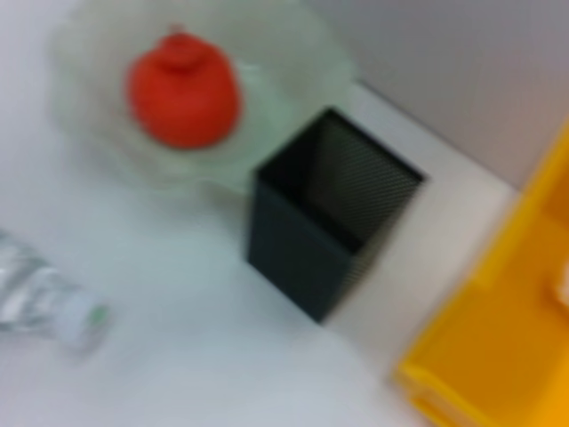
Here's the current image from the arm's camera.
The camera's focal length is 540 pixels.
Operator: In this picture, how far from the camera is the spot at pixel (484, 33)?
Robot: 37.5cm
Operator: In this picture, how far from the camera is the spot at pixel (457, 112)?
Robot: 43.5cm
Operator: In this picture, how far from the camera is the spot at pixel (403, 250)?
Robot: 40.7cm
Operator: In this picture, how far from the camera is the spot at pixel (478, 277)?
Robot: 27.6cm
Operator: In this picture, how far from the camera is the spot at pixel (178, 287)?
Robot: 36.7cm
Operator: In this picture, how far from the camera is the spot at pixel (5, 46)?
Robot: 44.8cm
